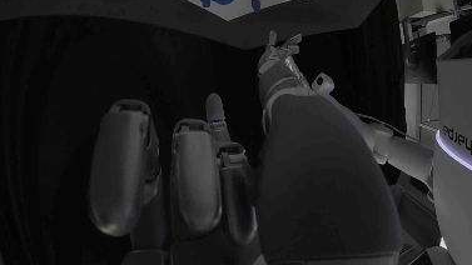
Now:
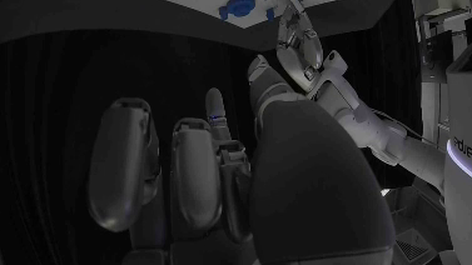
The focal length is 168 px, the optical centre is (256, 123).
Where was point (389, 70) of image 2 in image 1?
[374, 71]
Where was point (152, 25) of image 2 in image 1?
[127, 12]
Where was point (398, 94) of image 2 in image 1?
[382, 95]
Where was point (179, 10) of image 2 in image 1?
out of view
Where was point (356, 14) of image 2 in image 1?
[344, 10]
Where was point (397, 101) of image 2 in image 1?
[381, 102]
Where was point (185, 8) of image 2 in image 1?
out of view
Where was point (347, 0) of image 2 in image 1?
out of view
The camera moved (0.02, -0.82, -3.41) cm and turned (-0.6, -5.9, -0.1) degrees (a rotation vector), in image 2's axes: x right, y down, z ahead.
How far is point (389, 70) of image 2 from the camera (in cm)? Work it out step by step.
In image 1: (374, 71)
Lens distortion: too large to triangulate
Estimated depth ≈ 111.1 cm
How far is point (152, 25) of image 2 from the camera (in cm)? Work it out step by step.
In image 1: (127, 12)
Lens distortion: too large to triangulate
Estimated depth ≈ 31.5 cm
